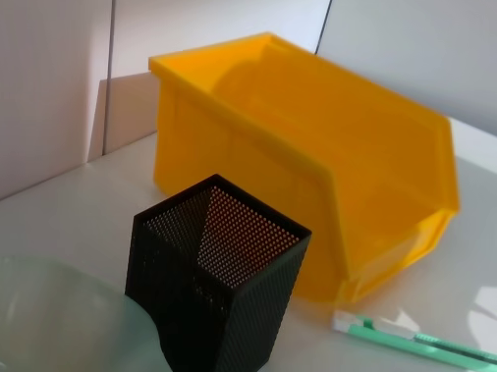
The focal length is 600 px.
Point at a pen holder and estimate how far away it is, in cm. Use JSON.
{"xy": [217, 292], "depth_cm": 29.4}
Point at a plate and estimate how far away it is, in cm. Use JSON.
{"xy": [66, 311], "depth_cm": 35.2}
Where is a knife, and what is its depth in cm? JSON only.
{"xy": [418, 343], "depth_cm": 40.9}
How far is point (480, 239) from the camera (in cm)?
53.1
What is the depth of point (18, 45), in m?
0.431
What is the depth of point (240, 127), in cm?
41.1
